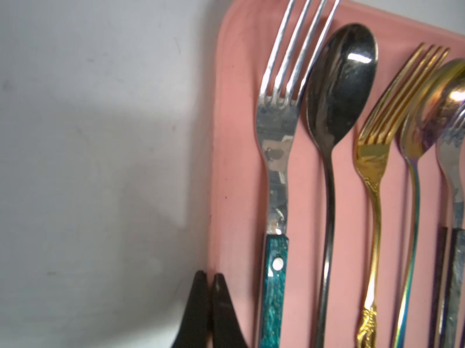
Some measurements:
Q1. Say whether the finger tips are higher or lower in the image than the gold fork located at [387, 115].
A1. lower

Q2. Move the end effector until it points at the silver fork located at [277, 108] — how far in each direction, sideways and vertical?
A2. right: 3.5 cm, up: 6.9 cm

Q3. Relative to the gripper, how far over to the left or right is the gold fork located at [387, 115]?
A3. right: 11.1 cm

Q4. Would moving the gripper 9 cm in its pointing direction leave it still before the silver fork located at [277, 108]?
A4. no

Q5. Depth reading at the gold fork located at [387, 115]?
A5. approx. 12.3 cm

